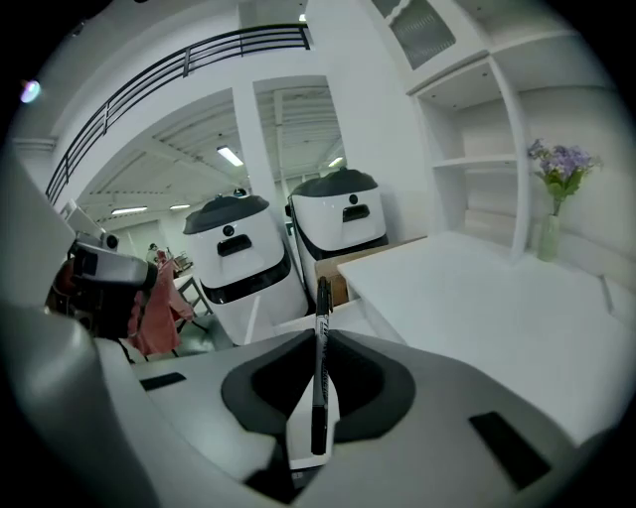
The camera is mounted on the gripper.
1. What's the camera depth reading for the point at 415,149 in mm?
620 millimeters
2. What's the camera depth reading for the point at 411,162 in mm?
684 millimeters
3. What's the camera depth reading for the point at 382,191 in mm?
1051 millimeters
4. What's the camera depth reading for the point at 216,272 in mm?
680 millimeters
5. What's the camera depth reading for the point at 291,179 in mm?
3549 millimeters
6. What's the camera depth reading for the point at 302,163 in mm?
3494 millimeters
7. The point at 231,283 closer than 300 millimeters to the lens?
no
